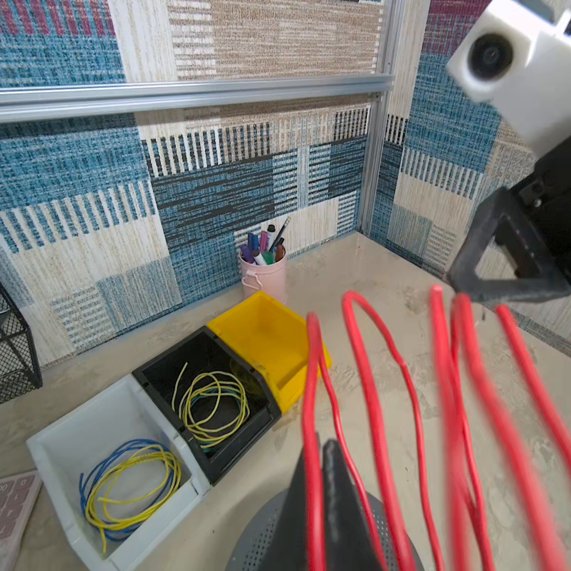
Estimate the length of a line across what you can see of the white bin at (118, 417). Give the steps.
Actual span ≈ 18.5 cm
Edges: (73, 410), (160, 542)
Span in pixels = √((160 − 73)² + (542 − 410)²) = 158 px
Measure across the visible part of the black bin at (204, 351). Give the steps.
Actual span ≈ 18.2 cm
Edges: (176, 344), (249, 447)
Span in pixels = √((249 − 176)² + (447 − 344)²) = 126 px
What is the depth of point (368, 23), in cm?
69.1
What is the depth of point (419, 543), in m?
0.388
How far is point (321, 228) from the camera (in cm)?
89.4
